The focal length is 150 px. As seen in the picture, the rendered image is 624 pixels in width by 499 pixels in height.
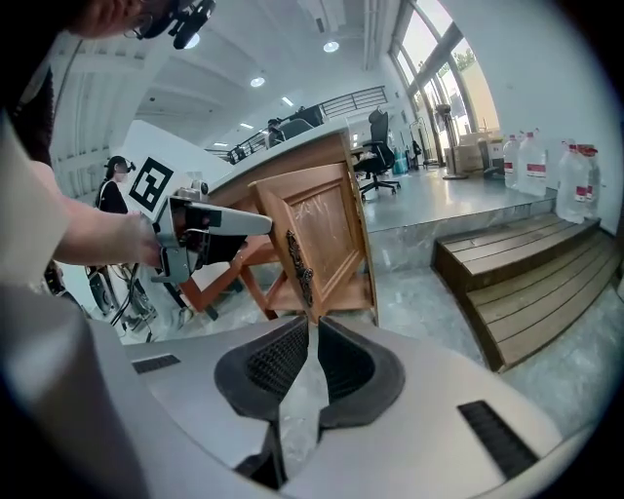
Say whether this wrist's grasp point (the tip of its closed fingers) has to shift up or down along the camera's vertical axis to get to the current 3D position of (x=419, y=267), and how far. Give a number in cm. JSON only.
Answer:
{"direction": "down", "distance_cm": 10.4}

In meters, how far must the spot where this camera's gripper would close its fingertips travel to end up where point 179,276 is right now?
0.17

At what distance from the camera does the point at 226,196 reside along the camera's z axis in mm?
479

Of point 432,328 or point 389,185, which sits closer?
point 432,328

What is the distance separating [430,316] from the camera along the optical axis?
1.721 ft

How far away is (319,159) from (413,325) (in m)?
0.75

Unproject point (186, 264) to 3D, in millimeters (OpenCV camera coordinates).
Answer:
(-159, 28, 151)

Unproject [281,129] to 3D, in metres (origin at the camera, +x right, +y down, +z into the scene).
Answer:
(-0.226, -0.815, 0.893)

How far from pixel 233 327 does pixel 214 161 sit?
5400 millimetres

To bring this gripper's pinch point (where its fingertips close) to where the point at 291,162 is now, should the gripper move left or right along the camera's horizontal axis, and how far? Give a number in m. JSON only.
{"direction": "left", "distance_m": 0.054}

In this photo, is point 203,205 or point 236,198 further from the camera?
point 236,198

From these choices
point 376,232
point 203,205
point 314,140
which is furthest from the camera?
point 376,232

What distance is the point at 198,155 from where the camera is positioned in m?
3.42

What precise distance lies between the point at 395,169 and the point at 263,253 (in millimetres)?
5312

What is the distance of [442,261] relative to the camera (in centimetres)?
65.5

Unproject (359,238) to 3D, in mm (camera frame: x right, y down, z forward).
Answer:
(141, -13, 435)

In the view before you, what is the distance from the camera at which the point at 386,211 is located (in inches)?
41.38

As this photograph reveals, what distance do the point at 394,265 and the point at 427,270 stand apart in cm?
21.5

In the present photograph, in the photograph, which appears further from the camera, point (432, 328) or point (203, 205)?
point (432, 328)

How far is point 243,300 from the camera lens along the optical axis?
1.10 metres

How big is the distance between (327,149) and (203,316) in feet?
4.90

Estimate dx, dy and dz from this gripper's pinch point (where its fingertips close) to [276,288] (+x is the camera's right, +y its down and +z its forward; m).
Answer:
(-0.216, 0.232, 0.759)

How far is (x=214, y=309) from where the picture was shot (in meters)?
1.08

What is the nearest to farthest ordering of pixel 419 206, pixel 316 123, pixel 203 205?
pixel 203 205 < pixel 419 206 < pixel 316 123

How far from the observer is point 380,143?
4.653ft

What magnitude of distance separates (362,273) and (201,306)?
74.7cm

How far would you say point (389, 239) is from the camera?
782 mm
